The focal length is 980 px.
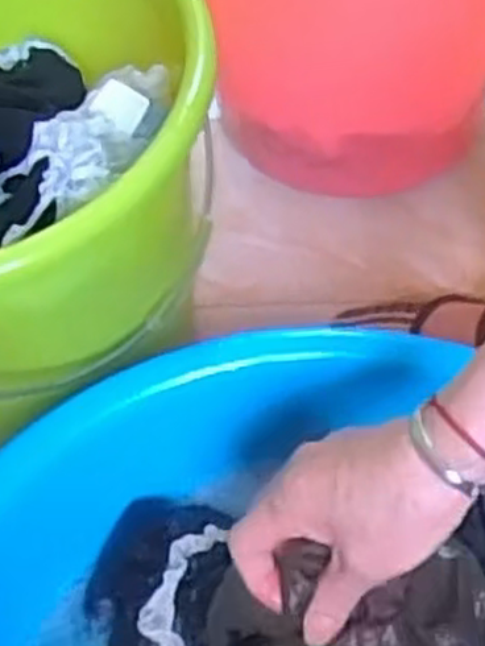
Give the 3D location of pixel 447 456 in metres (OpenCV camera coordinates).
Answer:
(0.090, 0.057, 0.438)

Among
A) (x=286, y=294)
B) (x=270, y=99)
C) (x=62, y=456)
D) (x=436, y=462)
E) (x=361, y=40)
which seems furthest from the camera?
(x=286, y=294)

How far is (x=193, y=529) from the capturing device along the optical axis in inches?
24.71

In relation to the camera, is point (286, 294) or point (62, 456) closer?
point (62, 456)

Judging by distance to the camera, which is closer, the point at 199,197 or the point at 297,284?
the point at 199,197

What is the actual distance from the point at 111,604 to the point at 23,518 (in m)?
0.081

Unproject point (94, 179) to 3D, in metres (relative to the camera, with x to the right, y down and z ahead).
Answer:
(-0.082, -0.080, 0.542)

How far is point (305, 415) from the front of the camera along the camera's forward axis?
622 millimetres

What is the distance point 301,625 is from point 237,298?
1.186 feet

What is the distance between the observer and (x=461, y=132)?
2.612ft

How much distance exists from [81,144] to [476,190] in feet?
1.520

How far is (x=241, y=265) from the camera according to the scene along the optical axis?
836mm

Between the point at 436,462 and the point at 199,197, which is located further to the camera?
the point at 199,197

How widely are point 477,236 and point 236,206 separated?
0.211m

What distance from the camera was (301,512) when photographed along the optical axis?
18.28 inches

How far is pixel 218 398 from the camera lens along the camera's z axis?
23.85 inches

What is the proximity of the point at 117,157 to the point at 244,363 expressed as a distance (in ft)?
0.488

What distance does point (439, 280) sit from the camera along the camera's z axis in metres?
0.819

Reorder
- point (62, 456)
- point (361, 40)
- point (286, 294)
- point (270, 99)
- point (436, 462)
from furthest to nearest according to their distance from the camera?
1. point (286, 294)
2. point (270, 99)
3. point (361, 40)
4. point (62, 456)
5. point (436, 462)

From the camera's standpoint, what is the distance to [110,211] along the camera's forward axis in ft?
1.659

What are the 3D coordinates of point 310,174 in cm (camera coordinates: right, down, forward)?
(5.7, -12.5, 81.9)

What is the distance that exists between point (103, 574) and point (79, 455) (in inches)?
3.39

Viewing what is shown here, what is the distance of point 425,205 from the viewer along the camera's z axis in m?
0.868
